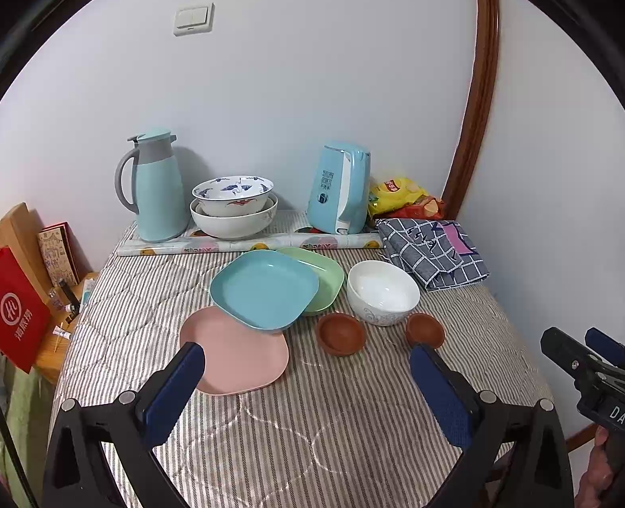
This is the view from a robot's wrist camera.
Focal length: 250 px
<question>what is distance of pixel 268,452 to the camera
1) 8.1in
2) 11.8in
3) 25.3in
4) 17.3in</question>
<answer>1</answer>
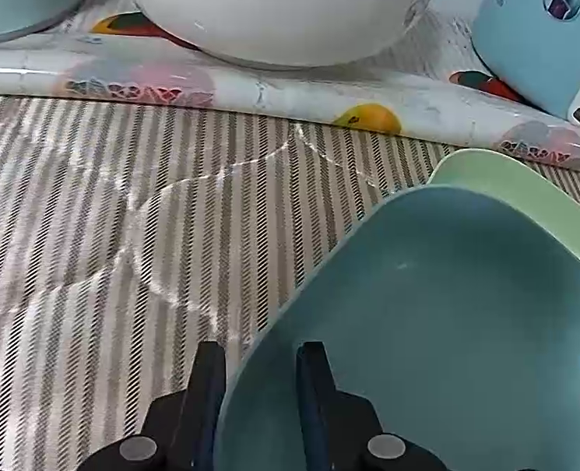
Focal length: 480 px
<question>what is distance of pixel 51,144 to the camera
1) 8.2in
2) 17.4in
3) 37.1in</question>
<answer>1</answer>
